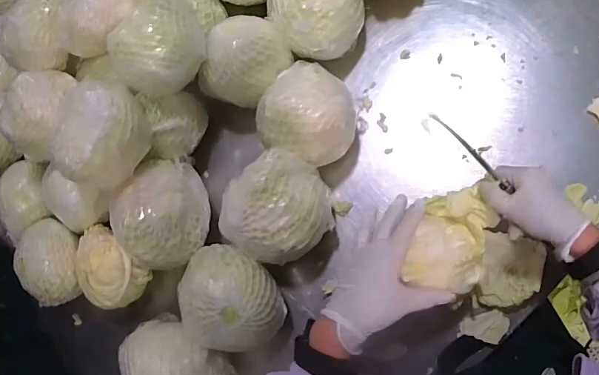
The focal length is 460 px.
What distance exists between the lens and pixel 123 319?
70.1 cm

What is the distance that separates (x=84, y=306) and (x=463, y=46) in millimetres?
744

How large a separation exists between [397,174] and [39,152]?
1.687ft

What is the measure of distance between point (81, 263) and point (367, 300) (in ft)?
1.34

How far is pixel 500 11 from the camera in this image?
0.59 meters

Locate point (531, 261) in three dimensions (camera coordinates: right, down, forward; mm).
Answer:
(271, 99, 496)

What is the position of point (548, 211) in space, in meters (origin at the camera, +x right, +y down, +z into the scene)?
(0.239, 0.031, 0.397)

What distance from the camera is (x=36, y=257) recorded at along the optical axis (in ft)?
1.99

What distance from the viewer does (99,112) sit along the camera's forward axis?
0.49m

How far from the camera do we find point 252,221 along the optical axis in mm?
514

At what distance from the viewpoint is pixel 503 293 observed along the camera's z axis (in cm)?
50.5

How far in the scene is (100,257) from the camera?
22.95 inches

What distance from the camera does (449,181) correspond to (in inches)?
22.63

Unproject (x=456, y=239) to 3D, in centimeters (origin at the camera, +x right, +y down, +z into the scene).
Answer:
(16.1, 5.8, 45.6)

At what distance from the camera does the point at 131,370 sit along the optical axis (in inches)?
20.44
